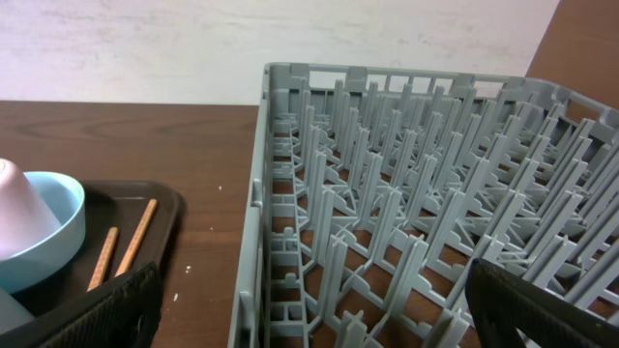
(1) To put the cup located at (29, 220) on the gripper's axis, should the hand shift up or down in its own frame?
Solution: down
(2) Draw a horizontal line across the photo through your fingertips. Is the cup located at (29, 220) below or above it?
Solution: above
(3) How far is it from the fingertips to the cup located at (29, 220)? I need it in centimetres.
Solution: ~25.6 centimeters
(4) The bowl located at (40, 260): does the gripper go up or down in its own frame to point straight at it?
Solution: down
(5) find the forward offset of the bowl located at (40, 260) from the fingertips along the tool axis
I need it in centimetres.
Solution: ~11.6 centimeters
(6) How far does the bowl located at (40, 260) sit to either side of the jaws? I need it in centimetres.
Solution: 20.6 centimeters to the left
